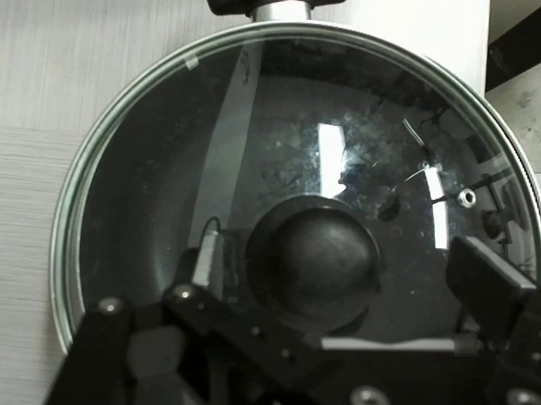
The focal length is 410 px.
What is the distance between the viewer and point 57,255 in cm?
20.1

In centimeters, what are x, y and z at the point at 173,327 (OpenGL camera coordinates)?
(-2.6, -3.3, -11.0)

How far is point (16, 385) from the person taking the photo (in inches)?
12.29

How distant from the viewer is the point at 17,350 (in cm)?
31.3

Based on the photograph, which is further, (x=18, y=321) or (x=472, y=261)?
(x=18, y=321)

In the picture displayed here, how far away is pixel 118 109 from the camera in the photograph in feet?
0.69

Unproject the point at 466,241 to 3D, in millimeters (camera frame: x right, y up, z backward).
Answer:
(71, -14, -153)

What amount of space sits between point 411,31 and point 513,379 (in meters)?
0.31

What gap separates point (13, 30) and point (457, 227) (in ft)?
1.17

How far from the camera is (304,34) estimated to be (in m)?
0.22

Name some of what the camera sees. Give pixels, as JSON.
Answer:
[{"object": "clear-glass lid", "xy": [283, 168]}]

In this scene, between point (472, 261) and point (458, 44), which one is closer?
point (472, 261)

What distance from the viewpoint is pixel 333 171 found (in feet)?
0.75

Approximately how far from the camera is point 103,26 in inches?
12.86

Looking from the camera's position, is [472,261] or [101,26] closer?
[472,261]

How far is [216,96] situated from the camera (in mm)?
228

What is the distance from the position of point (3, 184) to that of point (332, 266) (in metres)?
0.28

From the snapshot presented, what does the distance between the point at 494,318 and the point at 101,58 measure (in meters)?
0.32
